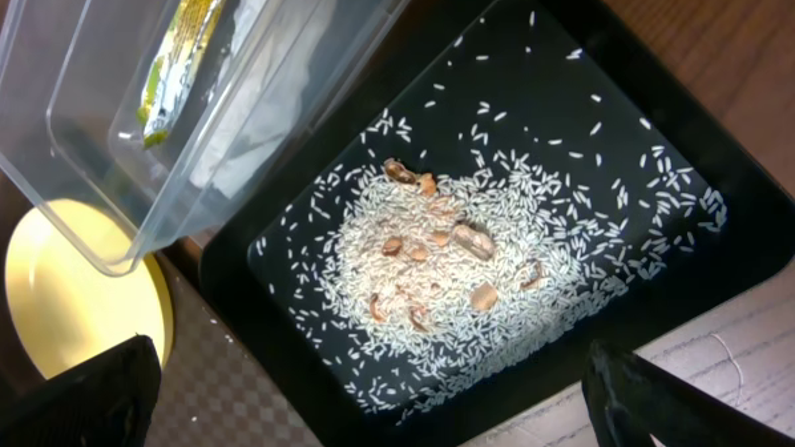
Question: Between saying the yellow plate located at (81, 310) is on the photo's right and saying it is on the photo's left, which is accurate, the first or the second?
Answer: The second.

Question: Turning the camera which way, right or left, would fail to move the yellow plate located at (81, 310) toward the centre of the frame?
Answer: Right.

